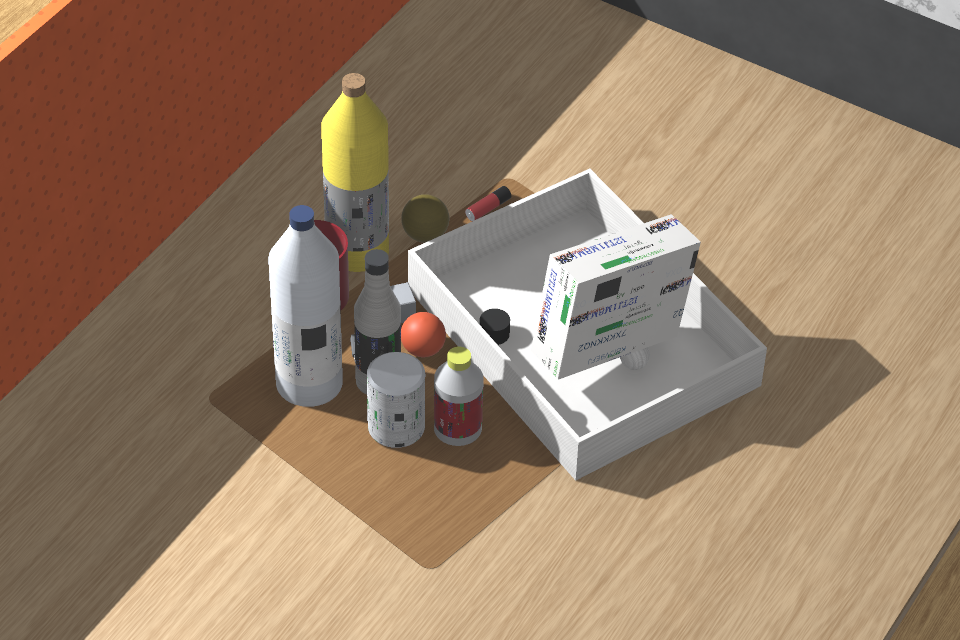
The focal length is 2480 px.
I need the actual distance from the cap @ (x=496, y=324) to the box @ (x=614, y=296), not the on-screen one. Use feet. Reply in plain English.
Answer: My estimate is 0.7ft.
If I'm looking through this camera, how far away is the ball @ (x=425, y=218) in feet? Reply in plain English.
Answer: Roughly 11.2ft from the viewpoint.
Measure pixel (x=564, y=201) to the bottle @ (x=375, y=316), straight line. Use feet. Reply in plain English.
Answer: About 1.4ft.
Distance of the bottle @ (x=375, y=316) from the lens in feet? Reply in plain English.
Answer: Depth: 10.3ft.
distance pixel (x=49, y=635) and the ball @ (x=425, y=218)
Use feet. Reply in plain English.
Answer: I get 2.6ft.
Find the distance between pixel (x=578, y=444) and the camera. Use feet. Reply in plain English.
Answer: Roughly 10.2ft from the viewpoint.
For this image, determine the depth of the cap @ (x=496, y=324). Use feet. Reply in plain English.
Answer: Estimated at 10.9ft.
